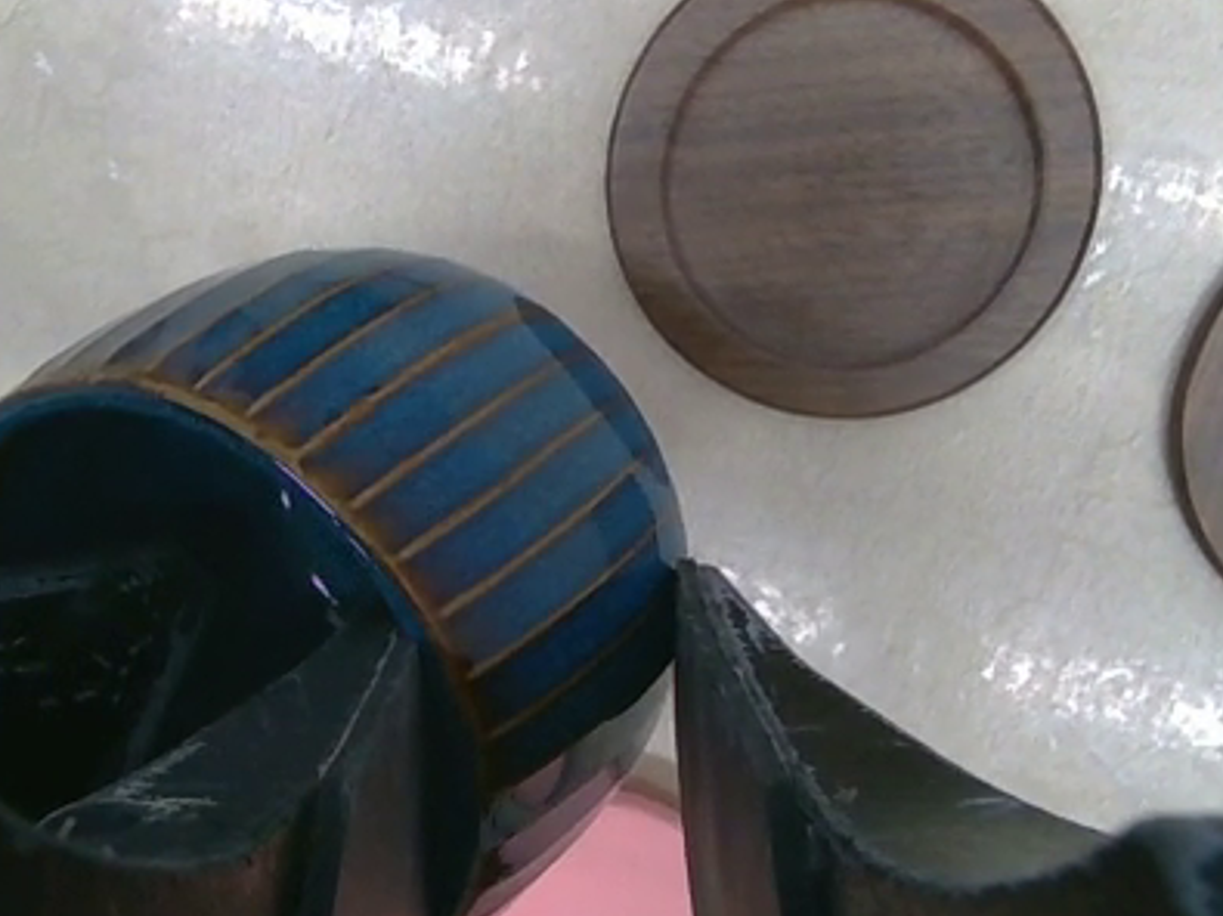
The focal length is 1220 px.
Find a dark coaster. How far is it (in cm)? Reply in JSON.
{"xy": [853, 143], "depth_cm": 22.4}
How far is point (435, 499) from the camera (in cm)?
12.0
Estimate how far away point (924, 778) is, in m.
0.082
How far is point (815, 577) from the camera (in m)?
0.250
